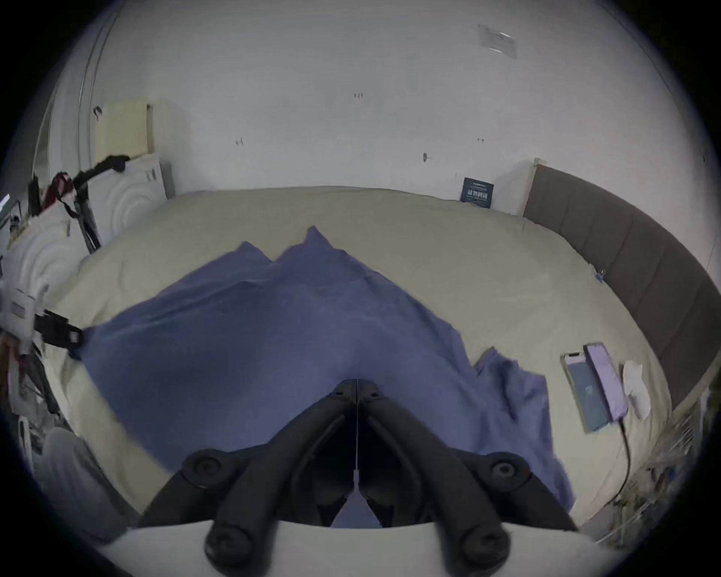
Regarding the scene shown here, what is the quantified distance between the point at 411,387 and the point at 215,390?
0.681 ft

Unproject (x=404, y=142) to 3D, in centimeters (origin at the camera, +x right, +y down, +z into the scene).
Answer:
(20.7, -68.5, 83.5)

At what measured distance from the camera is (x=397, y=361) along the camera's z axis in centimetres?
22.8

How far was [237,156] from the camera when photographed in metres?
0.901

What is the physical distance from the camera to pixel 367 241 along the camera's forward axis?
45.3cm

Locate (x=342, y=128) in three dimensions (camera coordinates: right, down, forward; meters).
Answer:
(-0.087, -0.750, 0.815)

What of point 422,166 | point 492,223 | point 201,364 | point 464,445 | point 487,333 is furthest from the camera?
point 422,166

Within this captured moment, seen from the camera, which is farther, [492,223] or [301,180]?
[301,180]

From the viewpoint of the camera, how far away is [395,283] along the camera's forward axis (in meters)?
0.344

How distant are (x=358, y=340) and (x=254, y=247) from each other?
0.966 feet

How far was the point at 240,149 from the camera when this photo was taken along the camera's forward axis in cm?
87.7

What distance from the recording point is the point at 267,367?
8.19 inches

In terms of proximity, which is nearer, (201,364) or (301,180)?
(201,364)

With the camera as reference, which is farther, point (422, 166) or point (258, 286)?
point (422, 166)

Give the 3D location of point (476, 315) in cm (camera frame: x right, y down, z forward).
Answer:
(17.9, 4.1, 29.7)

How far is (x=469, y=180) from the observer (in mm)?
901

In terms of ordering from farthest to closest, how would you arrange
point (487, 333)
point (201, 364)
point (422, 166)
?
point (422, 166), point (487, 333), point (201, 364)

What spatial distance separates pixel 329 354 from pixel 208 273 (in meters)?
0.274

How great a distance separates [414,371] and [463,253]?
33.1 centimetres

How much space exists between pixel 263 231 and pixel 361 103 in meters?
0.795

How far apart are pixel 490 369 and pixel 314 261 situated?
31.1 centimetres

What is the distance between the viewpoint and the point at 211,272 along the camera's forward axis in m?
0.324

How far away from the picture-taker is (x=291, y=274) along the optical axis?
328 mm
